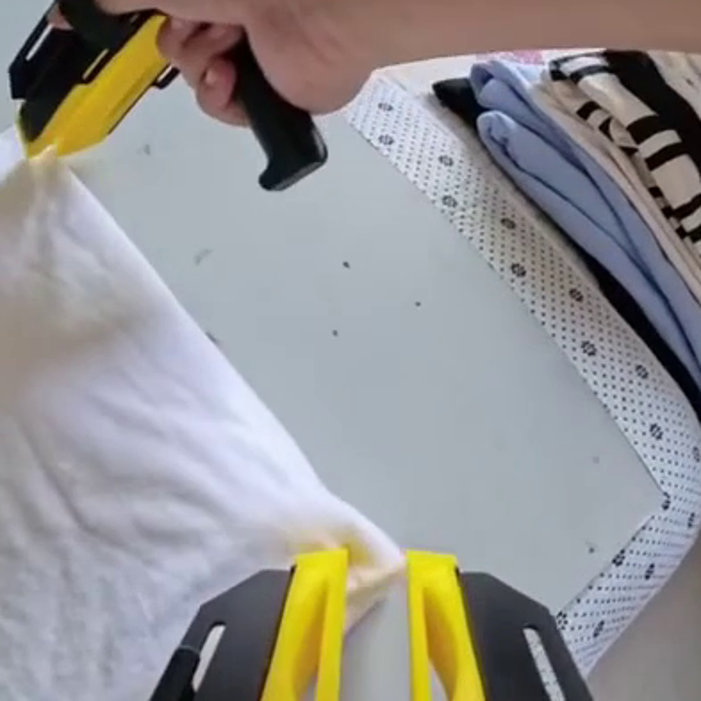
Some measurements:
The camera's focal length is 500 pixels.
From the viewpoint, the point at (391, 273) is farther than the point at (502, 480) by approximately 0.076 m.
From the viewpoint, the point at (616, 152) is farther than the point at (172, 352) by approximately 0.133 m.
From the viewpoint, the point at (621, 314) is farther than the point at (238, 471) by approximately 0.212 m.
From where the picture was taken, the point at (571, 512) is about 0.361 m away.
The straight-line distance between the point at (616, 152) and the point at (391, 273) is 0.268 m.
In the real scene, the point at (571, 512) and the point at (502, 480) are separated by 0.067 m, point to point.
